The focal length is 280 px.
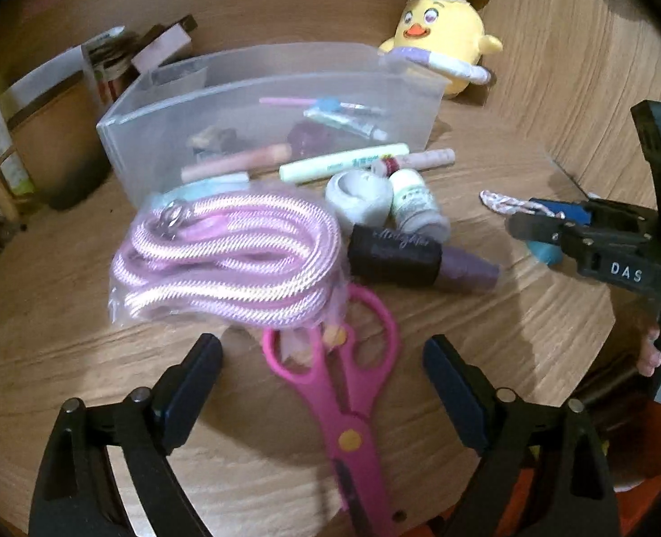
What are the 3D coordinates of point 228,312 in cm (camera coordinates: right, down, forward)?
(-4.2, 1.8, 10.7)

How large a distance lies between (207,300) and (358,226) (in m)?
0.076

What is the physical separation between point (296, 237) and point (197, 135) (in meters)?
0.103

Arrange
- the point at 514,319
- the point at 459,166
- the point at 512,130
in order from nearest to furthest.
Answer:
the point at 514,319, the point at 459,166, the point at 512,130

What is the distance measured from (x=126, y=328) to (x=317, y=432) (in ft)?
0.366

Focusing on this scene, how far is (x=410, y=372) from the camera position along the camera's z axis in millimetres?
117

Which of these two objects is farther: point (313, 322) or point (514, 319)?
point (514, 319)

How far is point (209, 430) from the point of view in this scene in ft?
0.312

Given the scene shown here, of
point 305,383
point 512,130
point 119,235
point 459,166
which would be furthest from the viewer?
point 512,130

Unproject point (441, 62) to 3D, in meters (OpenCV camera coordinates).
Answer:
(0.144, -0.261, 0.259)

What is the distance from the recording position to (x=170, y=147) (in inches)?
5.62

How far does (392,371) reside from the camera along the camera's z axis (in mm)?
117

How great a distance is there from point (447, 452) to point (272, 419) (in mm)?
78

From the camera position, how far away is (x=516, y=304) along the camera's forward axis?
140 mm

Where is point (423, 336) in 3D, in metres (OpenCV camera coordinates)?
(0.046, 0.034, 0.127)

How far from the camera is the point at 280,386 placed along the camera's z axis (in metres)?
0.110

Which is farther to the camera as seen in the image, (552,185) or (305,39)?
(305,39)

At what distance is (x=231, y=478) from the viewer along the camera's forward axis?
84 mm

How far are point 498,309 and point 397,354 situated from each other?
0.070 m

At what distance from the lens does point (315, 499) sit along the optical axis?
0.082 meters

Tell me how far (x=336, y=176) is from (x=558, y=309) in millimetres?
174

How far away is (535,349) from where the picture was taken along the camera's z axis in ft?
0.403

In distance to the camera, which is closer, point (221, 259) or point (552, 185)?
point (221, 259)
